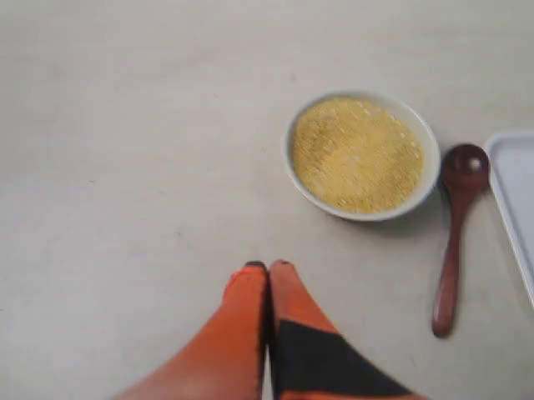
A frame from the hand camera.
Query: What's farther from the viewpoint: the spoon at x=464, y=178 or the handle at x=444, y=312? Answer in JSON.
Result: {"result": "spoon"}
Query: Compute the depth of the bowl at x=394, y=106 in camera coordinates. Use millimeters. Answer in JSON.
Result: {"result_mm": 352}
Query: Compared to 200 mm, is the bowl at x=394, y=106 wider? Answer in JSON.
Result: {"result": false}
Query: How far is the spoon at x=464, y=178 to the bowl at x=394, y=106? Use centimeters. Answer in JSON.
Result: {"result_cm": 9}
